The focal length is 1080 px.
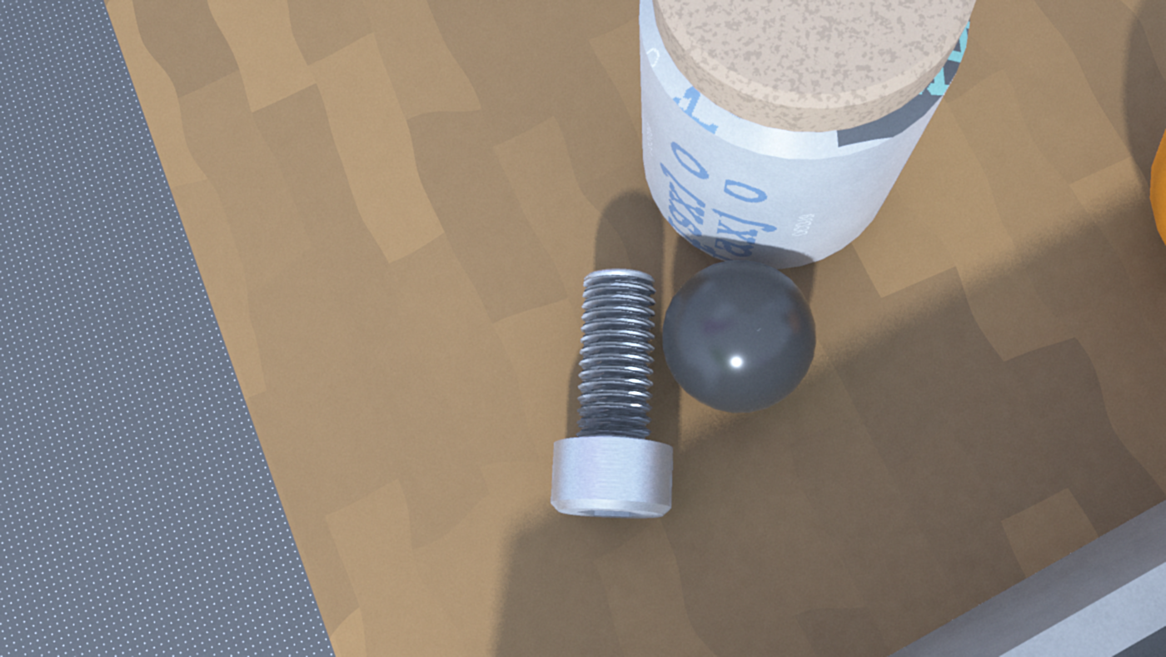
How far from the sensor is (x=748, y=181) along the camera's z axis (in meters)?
0.244

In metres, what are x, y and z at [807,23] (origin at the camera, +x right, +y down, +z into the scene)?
(0.044, -0.060, 0.213)

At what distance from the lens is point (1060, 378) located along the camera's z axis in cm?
29.4

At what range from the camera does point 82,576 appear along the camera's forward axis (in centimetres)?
117.9

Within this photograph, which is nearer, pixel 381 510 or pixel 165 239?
pixel 381 510

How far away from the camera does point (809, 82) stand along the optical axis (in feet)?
0.687

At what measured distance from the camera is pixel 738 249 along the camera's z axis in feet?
0.947

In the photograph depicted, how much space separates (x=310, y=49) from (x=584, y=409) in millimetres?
146

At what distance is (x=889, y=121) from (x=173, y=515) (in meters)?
1.121

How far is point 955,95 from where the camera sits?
0.316 meters

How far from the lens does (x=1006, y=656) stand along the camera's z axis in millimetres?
206

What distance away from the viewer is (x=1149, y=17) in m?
0.318

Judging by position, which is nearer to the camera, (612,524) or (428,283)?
(612,524)

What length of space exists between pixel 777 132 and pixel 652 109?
0.039 m

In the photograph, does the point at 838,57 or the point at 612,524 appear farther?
the point at 612,524

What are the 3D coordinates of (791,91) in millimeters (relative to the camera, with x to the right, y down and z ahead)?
(40, -46, 209)

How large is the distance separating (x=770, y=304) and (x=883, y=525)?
71mm

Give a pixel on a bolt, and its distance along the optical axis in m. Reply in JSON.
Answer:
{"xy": [614, 408], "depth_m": 0.277}
